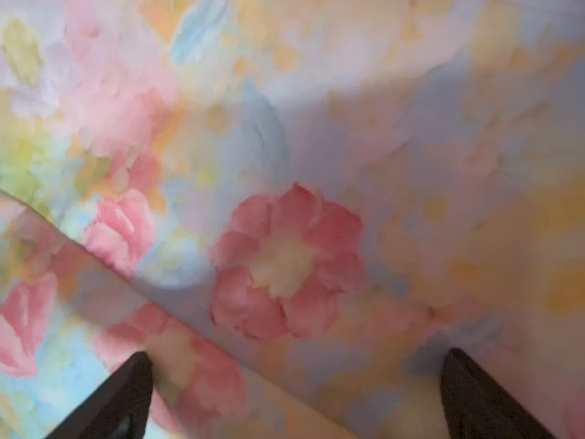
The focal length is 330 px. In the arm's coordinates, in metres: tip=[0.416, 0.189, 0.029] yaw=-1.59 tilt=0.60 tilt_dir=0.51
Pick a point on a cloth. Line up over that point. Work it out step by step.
Cloth: at (383, 161)
Where the gripper would land: (292, 362)
Offset right in the image ≈ 0.027 m
Offset up in the image ≈ 0.056 m
Image right, in the arm's axes = (cos(yaw), sin(yaw)) = (cos(-1.59), sin(-1.59)) = (-0.019, -1.000)
Image up, in the arm's axes = (-sin(yaw), cos(yaw)) = (1.000, -0.019)
Move = offset right · image right + offset up · image up = 0.027 · (-0.019, -1.000) + 0.056 · (1.000, -0.019) = (0.055, -0.028) m
Goal = tip + move = (0.416, 0.189) + (0.055, -0.028) = (0.471, 0.161) m
Length of the move = √(0.055² + (-0.028)²) = 0.062 m
Already lined up (within 0.02 m)? 0.062 ≥ 0.02, so no
